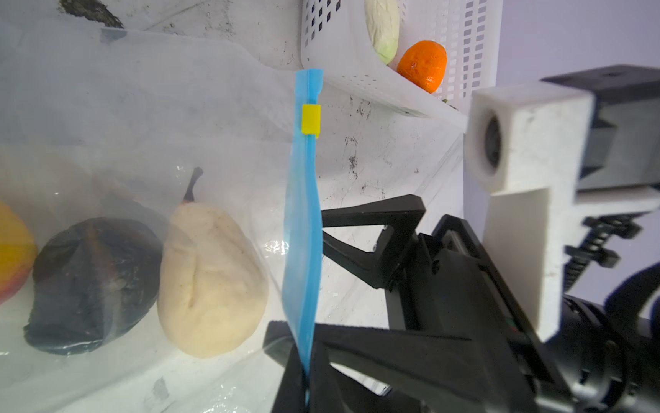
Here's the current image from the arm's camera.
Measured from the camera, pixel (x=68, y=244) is fourteen centimetres away.
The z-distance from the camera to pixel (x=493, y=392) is eight centimetres.
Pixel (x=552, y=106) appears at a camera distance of eight centimetres.
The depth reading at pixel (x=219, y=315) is fourteen centimetres.
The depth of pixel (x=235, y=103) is twenty-two centimetres.
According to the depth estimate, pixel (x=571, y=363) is twelve centimetres from the camera.
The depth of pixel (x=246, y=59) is twenty-two centimetres.
